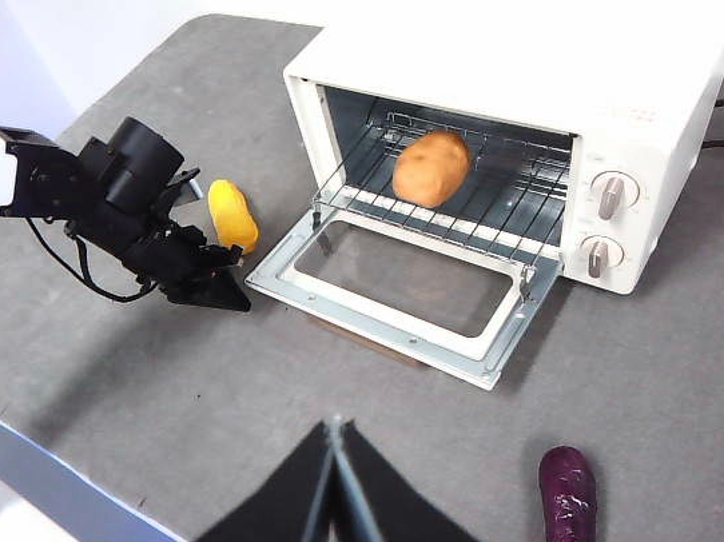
(1) Direction check: does moving the orange-brown potato seen at column 430, row 167 to the dark purple vegetable seen at column 567, row 498 mean going left or right in the image?
Solution: right
(2) Is the cream-white oven seen at column 649, row 120 positioned on the right or on the left of the orange-brown potato seen at column 430, row 167, as seen in the image?
Solution: right
(3) In the wrist camera image, does the yellow-orange vegetable seen at column 231, row 214 need to be moved right or left to be at the cream-white oven seen at column 649, row 120?
Solution: right
